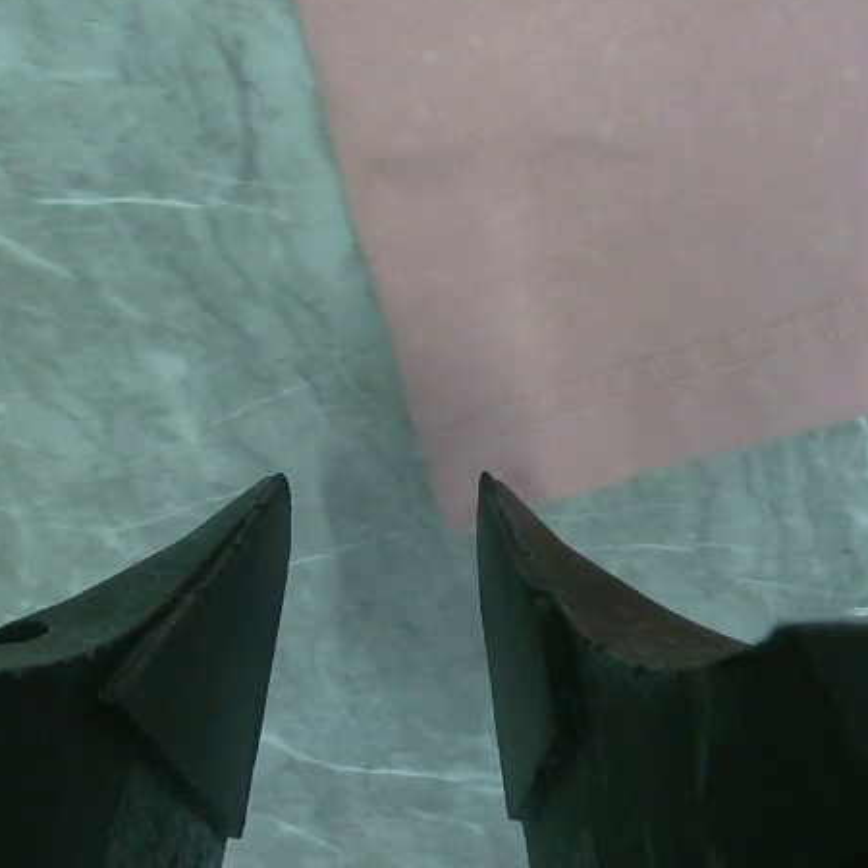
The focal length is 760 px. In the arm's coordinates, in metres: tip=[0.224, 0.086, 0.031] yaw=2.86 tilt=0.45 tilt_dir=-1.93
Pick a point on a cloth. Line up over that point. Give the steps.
Cloth: at (681, 191)
Where the gripper would land: (380, 440)
Error right in the picture ≈ 0.060 m
Error up in the picture ≈ 0.055 m
Picture right, in the arm's axes = (cos(yaw), sin(yaw)) = (cos(2.86), sin(2.86)) = (-0.961, 0.278)
Picture up, in the arm's axes = (-sin(yaw), cos(yaw)) = (-0.278, -0.961)
Move = error right × picture right + error up × picture up = 0.060 × (-0.961, 0.278) + 0.055 × (-0.278, -0.961) = (-0.073, -0.036) m
Target = tip + move = (0.224, 0.086) + (-0.073, -0.036) = (0.151, 0.050) m
Length of the move = √((-0.073)² + (-0.036)²) = 0.081 m
Lined up before moving (within 0.02 m)? 0.081 ≥ 0.02, so no
